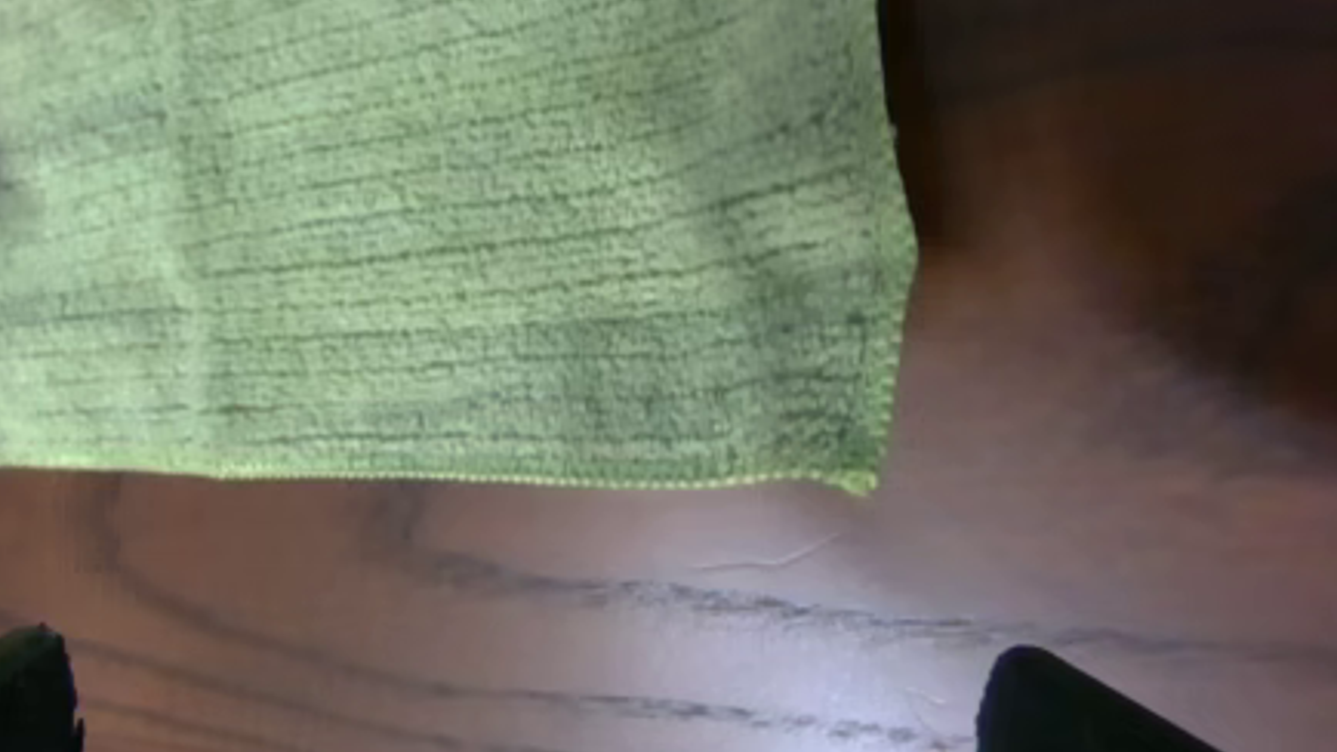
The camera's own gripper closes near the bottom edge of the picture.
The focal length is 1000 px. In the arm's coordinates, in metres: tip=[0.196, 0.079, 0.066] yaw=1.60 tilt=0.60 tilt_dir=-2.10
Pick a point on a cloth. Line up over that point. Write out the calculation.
Cloth: at (368, 180)
Where the gripper would land: (765, 513)
Offset right in the image ≈ -0.080 m
Offset up in the image ≈ 0.054 m
Image right, in the arm's axes = (cos(yaw), sin(yaw)) = (cos(1.60), sin(1.60)) = (-0.029, 1.000)
Image up, in the arm's axes = (-sin(yaw), cos(yaw)) = (-1.000, -0.029)
Move = offset right * image right + offset up * image up = -0.080 * (-0.029, 1.000) + 0.054 * (-1.000, -0.029) = (-0.052, -0.082) m
Goal = tip + move = (0.196, 0.079) + (-0.052, -0.082) = (0.144, -0.003) m
Distance to move = sqrt((-0.052)^2 + (-0.082)^2) = 0.097 m
Lined up before the move (within 0.02 m)? 0.097 >= 0.02, so no
